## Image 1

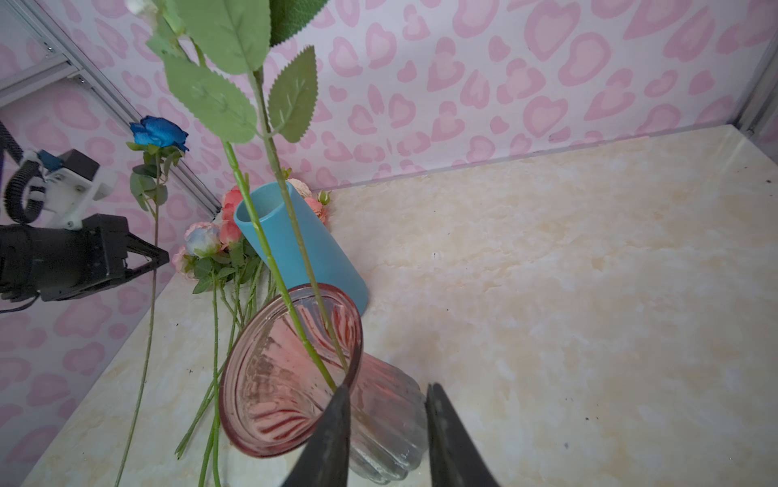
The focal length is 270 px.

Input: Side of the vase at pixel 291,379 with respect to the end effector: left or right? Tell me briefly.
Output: left
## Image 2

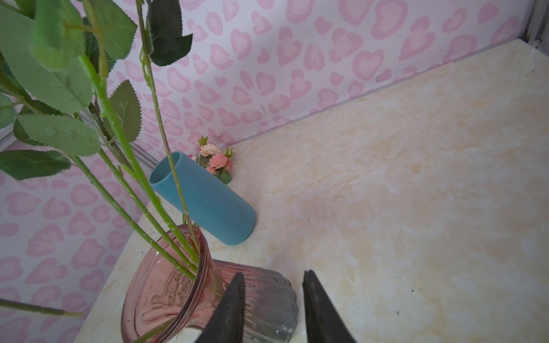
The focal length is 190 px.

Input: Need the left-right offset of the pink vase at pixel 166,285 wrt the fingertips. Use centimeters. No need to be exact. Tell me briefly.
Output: Maybe 11 cm left.
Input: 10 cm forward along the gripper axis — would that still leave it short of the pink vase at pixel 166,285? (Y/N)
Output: N
